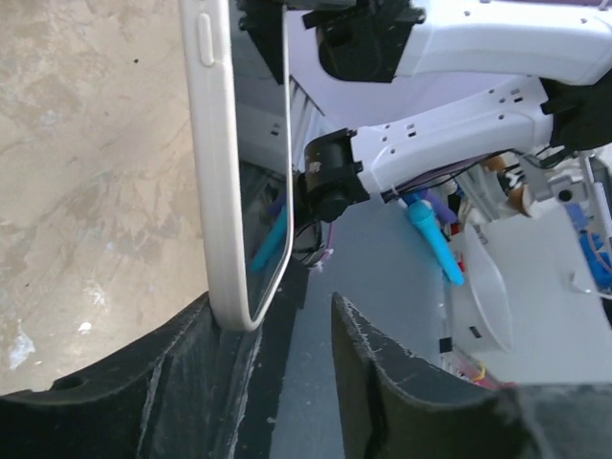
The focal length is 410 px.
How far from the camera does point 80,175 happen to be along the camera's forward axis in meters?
0.371

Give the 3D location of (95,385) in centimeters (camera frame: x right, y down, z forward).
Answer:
(-3.6, 2.7, 6.9)

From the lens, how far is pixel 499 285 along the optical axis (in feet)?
4.253

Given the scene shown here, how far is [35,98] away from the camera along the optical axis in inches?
14.33

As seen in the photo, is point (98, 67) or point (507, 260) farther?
point (507, 260)

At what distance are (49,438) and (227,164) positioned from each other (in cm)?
7.1

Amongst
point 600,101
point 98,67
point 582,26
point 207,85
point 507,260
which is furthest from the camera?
point 507,260

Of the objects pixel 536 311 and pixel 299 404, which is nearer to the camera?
pixel 299 404

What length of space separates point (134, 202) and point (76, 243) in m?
0.075

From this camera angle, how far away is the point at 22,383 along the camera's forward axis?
0.282 metres

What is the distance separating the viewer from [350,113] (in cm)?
78.0

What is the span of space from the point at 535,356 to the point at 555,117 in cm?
236.4

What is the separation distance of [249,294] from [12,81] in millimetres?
365

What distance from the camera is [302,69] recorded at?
734 mm

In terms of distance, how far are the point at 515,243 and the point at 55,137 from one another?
2929mm

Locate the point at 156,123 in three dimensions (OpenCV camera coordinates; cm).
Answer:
(-17.1, -12.0, 46.5)

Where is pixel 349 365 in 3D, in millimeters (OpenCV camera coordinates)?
(11, 34, 103)

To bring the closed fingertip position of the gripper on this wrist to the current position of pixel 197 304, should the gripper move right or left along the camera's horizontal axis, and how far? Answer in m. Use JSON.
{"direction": "left", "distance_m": 0.023}

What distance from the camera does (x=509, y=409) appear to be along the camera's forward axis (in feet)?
0.115

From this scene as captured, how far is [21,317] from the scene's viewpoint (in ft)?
0.970

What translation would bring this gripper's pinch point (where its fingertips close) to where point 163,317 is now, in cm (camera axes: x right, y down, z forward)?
(-12.4, 5.9, 23.8)

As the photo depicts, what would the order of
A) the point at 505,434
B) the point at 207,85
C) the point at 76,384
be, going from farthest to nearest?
1. the point at 207,85
2. the point at 76,384
3. the point at 505,434

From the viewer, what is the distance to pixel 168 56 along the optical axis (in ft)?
1.712

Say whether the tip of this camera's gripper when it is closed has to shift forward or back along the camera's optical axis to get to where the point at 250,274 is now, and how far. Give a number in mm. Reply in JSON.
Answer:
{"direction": "back", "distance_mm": 27}

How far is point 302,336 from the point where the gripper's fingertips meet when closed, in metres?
0.386

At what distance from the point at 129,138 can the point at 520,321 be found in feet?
8.561

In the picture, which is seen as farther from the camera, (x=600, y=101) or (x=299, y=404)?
(x=299, y=404)
